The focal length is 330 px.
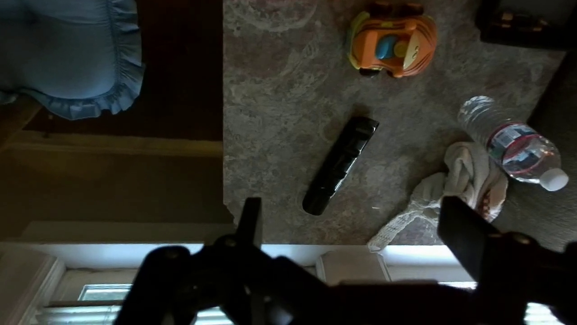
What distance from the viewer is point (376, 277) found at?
736 mm

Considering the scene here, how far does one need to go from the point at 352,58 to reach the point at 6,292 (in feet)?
2.46

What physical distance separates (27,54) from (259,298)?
2.021 feet

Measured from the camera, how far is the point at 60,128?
1138 millimetres

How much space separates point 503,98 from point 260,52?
1.348 feet

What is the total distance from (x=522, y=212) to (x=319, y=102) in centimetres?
44.2

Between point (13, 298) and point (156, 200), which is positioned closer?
point (13, 298)

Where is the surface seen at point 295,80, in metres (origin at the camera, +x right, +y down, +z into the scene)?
(0.007, -0.129, 0.503)

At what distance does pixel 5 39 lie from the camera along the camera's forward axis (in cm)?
50.4

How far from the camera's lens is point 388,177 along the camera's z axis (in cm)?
63.6

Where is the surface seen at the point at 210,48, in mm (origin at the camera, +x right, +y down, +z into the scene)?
(-256, -372, 1056)

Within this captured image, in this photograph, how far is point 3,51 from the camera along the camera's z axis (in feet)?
1.68

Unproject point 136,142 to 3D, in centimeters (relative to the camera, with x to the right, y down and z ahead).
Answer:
(-54.2, -8.0, 116.3)

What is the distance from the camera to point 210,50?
41.71 inches

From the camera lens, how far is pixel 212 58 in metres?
1.07

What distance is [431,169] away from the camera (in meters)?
0.63

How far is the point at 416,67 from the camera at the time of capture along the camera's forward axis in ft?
1.47

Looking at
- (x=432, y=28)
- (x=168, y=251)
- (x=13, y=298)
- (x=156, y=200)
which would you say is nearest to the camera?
(x=168, y=251)

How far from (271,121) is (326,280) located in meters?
0.38

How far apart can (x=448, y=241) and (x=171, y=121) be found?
3.803 feet

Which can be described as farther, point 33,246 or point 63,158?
point 63,158

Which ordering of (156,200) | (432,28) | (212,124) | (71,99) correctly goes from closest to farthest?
(432,28) → (71,99) → (156,200) → (212,124)

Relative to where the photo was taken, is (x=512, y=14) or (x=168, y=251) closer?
(x=168, y=251)
